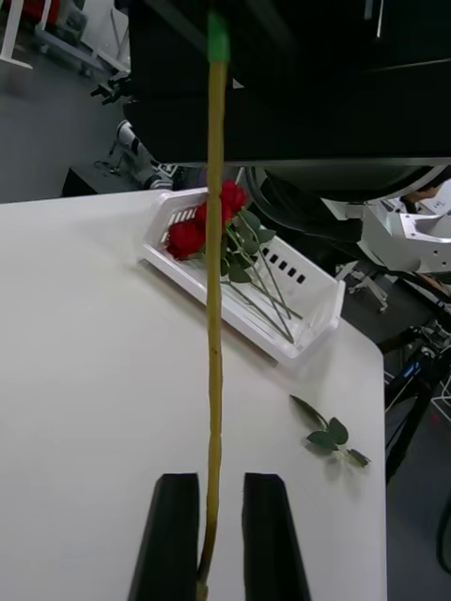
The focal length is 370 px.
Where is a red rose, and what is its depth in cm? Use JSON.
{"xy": [185, 238], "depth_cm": 68.7}
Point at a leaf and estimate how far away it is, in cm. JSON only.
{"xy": [337, 430], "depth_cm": 56.6}
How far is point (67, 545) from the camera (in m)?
0.28
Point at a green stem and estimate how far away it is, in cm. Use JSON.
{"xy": [240, 216], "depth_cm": 76.7}
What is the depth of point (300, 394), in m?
0.60
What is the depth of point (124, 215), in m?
0.76
